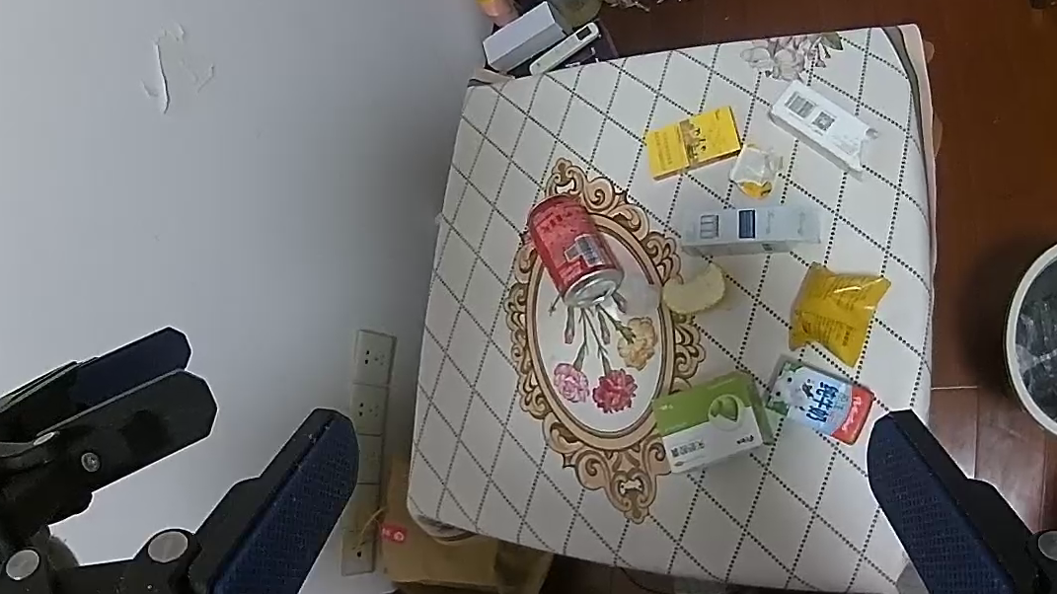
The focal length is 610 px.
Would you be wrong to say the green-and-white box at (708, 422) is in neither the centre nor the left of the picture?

No.

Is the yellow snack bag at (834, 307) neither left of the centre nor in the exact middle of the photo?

Yes.

